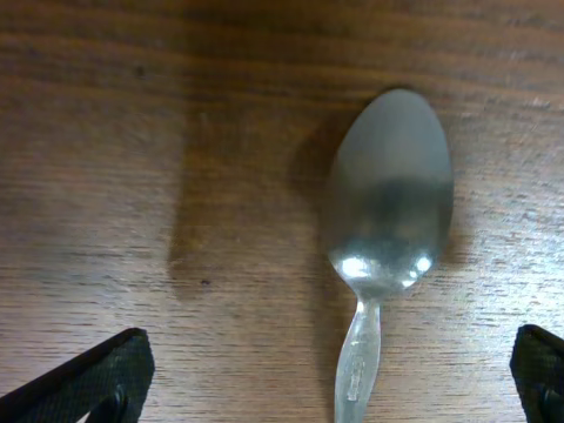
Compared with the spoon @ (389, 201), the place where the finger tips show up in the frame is lower.
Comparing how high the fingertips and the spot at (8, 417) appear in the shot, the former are higher.
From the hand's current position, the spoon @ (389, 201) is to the right.
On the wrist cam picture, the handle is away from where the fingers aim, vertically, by 1.1 centimeters down.
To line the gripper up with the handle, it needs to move 0.8 centimeters to the right.
